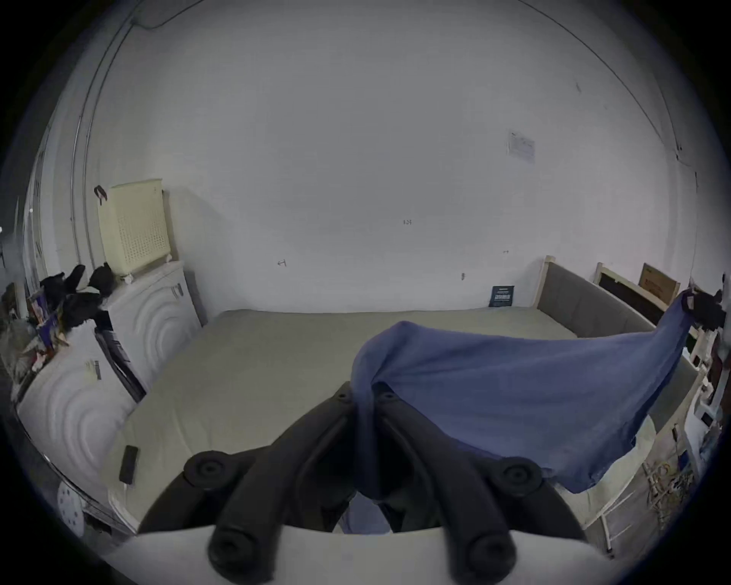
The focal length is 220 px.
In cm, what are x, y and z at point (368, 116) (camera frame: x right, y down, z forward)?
(1.1, -82.2, 78.6)

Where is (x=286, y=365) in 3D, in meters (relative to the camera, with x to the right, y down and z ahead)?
(-0.299, 0.270, 0.753)

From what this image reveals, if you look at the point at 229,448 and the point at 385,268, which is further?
the point at 385,268

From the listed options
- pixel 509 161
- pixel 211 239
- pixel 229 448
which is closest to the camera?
pixel 229 448

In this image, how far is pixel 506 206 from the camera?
95.7cm

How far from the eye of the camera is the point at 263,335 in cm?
92.2

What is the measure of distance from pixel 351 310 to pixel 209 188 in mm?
1057

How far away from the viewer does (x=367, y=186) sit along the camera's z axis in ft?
3.05

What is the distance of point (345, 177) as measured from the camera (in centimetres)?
90.8

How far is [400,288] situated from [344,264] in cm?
32.1

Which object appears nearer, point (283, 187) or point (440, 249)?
point (283, 187)

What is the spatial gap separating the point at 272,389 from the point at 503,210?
4.444 feet

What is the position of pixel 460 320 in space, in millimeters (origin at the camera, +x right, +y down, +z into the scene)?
(488, 142, 1049)

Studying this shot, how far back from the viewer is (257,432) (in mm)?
480

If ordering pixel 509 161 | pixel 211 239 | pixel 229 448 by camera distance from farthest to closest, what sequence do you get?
pixel 211 239
pixel 509 161
pixel 229 448

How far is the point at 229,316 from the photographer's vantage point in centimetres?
106.2

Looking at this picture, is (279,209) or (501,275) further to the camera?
(501,275)

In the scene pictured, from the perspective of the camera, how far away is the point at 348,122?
79.6cm

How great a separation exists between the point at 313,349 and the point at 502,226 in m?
1.16

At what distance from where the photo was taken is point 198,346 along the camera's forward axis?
792mm

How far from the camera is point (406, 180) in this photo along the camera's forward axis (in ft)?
3.02

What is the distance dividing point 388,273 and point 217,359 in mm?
900

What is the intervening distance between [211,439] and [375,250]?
1.03m
